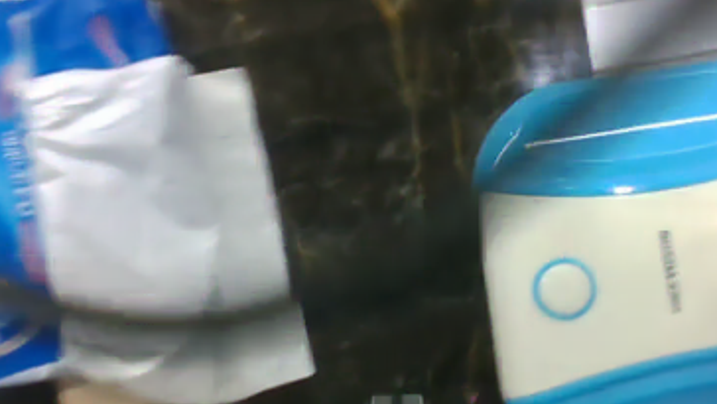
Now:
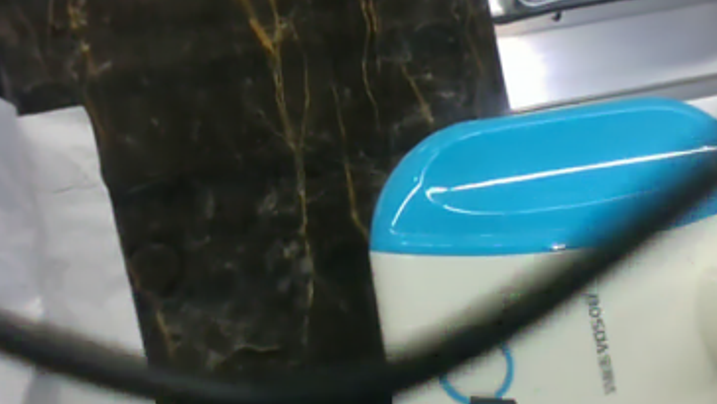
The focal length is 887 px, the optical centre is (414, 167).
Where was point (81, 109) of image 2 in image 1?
[242, 69]
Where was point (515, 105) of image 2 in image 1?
[596, 66]
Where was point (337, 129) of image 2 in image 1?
[447, 86]
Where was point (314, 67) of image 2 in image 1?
[428, 34]
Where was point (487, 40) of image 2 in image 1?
[575, 10]
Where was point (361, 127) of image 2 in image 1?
[467, 85]
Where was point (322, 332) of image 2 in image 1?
[433, 256]
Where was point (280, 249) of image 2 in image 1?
[397, 189]
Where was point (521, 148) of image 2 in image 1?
[605, 107]
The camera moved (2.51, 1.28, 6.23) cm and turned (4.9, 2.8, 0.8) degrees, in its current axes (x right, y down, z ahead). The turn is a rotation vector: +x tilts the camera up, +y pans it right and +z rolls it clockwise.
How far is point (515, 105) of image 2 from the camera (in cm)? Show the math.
Same point in image 1: (596, 66)
Lens distortion: small
Corrected for the turn = (596, 66) rotated by (-4.9, -2.8, -0.8) degrees = (549, 141)
Disparity in y = 141 - 105 = 36 px
Pixels from centre = 141 - 167 = -26 px
Depth = (focal length × move down - pixels from centre × move ahead) / disparity = (887 × 1.28 - (-26) × 6.23) / 36 = (1135.36 - (-161.98)) / 36 = 1297.34 / 36 = 36.0 cm
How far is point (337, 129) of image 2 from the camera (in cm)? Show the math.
Same point in image 1: (447, 86)
Lens distortion: small
Corrected for the turn = (447, 86) rotated by (-4.9, -2.8, -0.8) degrees = (403, 162)
Disparity in x = 403 - 337 = 66 px
Pixels from centre = 403 - 414 = -11 px
Depth = (focal length × move right - pixels from centre × move ahead) / disparity = (887 × 2.51 - (-11) × 6.23) / 66 = (2226.37 - (-68.53)) / 66 = 2294.9 / 66 = 34.8 cm
